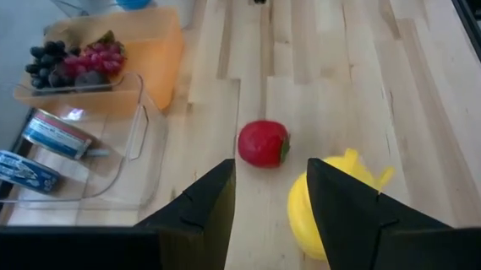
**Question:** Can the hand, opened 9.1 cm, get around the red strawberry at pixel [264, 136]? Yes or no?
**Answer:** yes

